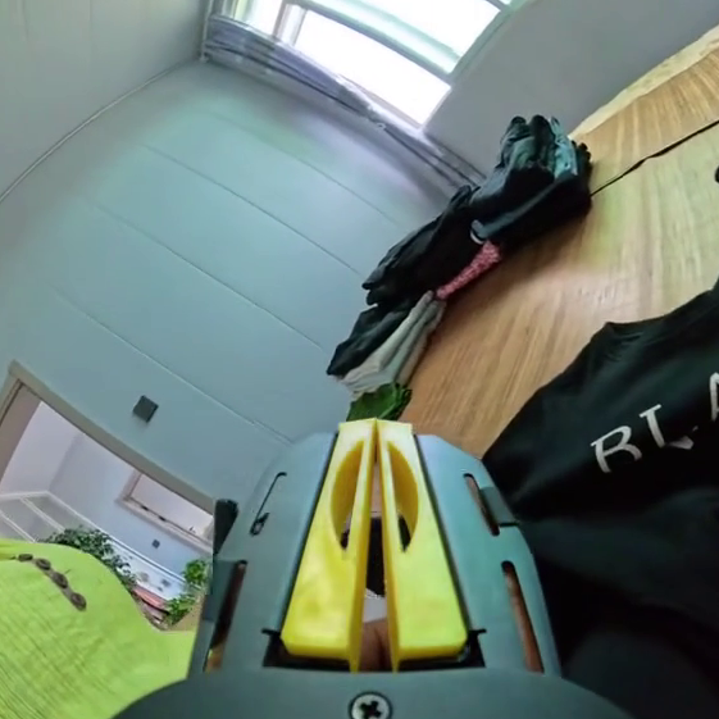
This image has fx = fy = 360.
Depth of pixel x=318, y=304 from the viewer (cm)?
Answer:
The camera sees pixel x=318, y=304 at a depth of 273.1 cm.
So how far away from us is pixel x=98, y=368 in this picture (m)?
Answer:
Pixel x=98, y=368 is at a depth of 2.161 m.
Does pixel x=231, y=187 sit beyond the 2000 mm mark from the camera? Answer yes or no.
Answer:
yes
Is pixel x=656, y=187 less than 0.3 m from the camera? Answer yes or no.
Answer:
no
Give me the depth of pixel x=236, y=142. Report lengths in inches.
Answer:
Along the camera's viewing axis, pixel x=236, y=142 is 117.5 in out.
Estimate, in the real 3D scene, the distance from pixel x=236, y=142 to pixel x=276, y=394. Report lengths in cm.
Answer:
The distance of pixel x=236, y=142 from pixel x=276, y=394 is about 238.7 cm.
